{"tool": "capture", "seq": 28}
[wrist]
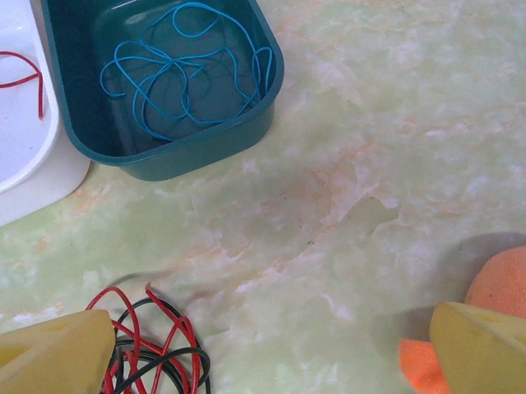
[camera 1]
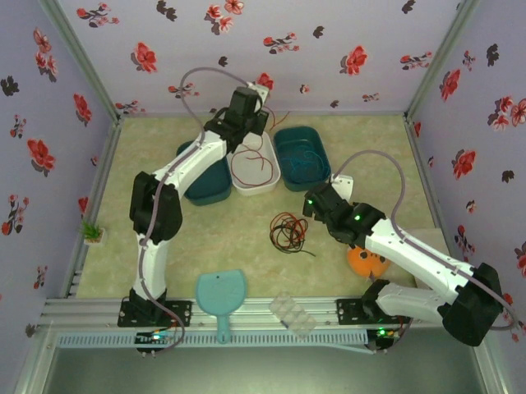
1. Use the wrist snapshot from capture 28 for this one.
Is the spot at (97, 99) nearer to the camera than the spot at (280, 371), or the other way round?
the spot at (280, 371)
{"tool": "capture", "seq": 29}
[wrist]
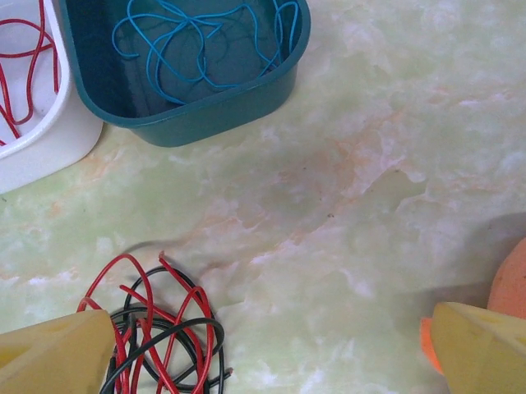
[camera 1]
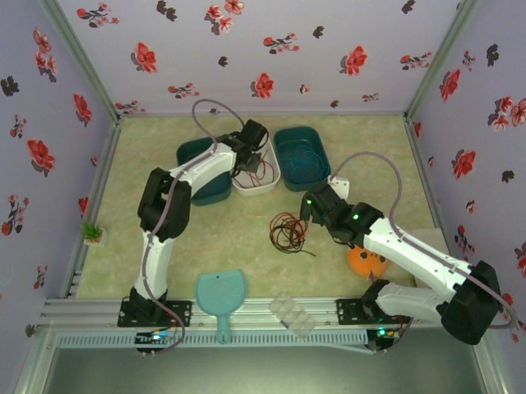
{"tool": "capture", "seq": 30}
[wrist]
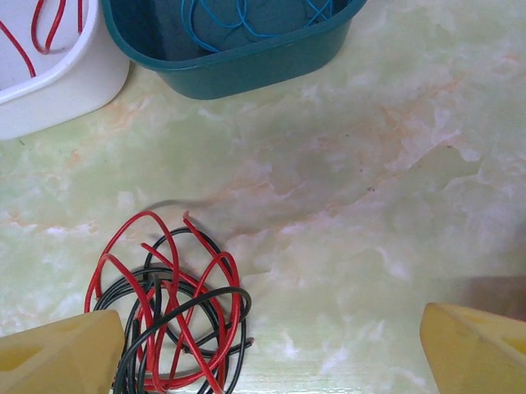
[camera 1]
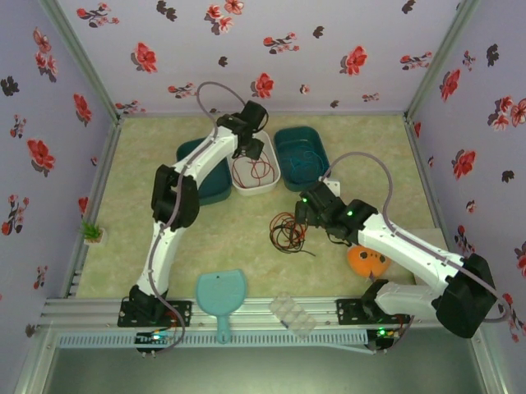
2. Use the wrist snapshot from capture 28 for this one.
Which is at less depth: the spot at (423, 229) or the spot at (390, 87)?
the spot at (423, 229)
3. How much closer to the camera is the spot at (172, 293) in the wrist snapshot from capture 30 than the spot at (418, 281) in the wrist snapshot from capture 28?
1.7 inches
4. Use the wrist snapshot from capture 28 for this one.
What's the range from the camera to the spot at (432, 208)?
9.9 inches
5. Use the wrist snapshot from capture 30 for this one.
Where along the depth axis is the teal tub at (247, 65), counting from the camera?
7.6 inches
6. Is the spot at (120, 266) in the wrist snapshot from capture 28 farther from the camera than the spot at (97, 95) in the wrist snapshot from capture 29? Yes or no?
yes
